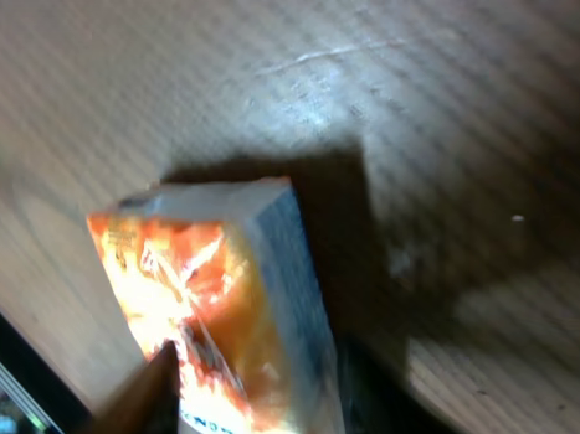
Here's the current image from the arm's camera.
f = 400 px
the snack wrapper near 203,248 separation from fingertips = 3.5 cm.
